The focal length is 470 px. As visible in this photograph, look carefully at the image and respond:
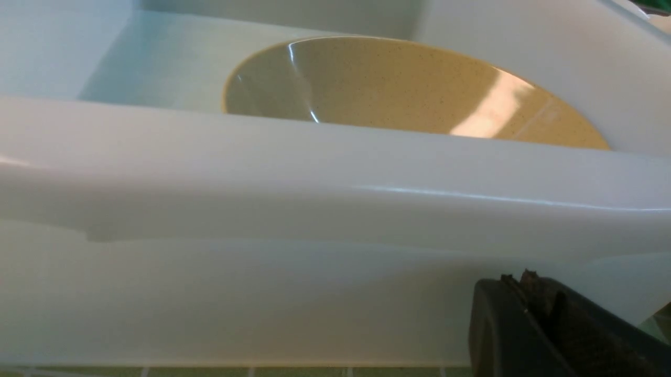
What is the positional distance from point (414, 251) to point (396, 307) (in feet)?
0.150

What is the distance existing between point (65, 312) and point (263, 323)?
6.6 cm

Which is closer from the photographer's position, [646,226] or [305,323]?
[646,226]

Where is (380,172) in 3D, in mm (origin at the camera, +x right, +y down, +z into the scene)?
(11, -6, 119)

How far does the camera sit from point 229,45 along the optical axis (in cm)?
49.4

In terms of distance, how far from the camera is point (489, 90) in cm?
33.8

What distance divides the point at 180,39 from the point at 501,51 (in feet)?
1.026

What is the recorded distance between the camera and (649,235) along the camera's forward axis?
0.130 metres

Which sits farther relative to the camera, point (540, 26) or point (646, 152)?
point (540, 26)

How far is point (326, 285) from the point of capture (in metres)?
0.154

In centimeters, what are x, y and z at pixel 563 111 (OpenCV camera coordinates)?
(14.0, -5.2, 29.5)

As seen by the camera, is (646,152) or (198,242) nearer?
(198,242)

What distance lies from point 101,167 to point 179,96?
322 mm

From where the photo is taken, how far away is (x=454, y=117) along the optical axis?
1.139ft

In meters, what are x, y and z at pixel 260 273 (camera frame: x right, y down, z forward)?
(-0.024, 0.024, 0.146)

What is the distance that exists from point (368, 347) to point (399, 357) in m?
0.014

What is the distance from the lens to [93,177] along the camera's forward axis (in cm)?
10.1

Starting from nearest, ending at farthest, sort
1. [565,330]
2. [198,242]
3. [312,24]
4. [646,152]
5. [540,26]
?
[565,330] → [198,242] → [646,152] → [540,26] → [312,24]

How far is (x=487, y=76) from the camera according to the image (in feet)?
1.117

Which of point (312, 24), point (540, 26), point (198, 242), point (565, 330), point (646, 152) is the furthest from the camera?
point (312, 24)

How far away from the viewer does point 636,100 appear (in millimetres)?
255

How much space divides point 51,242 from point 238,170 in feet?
0.193

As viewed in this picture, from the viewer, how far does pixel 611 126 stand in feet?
0.883
